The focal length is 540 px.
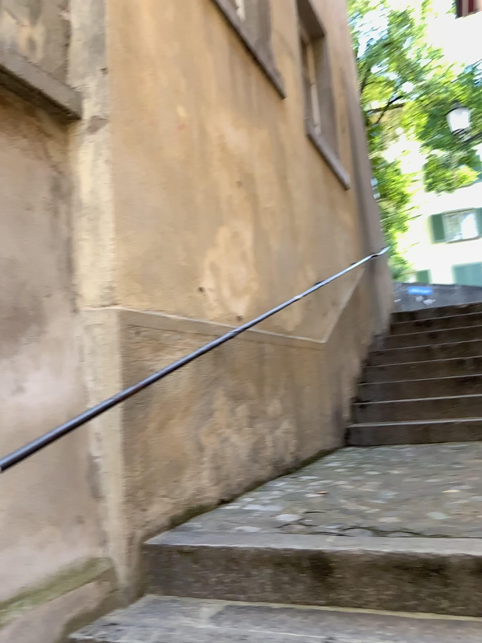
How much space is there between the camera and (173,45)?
2.45m

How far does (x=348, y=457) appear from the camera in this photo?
3.08 meters

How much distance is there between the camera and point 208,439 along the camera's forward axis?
2.17m

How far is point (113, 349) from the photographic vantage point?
177 centimetres

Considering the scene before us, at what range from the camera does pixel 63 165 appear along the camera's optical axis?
1.90 meters

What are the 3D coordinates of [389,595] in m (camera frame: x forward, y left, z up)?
(1.41, -0.39, -0.72)

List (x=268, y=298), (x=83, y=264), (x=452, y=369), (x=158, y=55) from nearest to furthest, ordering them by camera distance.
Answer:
(x=83, y=264) → (x=158, y=55) → (x=268, y=298) → (x=452, y=369)

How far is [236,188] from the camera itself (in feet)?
9.45

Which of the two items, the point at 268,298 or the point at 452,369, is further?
the point at 452,369

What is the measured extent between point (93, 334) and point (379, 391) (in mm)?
3200

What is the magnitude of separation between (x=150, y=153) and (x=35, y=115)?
46 centimetres

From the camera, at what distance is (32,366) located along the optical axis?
1596 millimetres

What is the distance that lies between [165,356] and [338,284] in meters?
2.80

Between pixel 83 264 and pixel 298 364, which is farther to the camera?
pixel 298 364

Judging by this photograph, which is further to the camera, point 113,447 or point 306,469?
point 306,469

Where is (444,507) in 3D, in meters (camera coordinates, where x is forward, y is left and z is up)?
(1.75, -0.66, -0.61)

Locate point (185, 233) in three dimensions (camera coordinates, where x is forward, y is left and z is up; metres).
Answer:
(2.29, 0.24, 0.37)

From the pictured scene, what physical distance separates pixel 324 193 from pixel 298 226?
0.99 metres

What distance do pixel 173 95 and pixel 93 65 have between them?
1.53 feet

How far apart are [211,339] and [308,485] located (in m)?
0.78

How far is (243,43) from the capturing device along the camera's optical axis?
3.38 m

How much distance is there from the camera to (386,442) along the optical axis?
3.74 metres

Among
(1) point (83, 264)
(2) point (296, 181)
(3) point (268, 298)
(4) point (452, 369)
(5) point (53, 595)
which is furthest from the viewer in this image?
(4) point (452, 369)
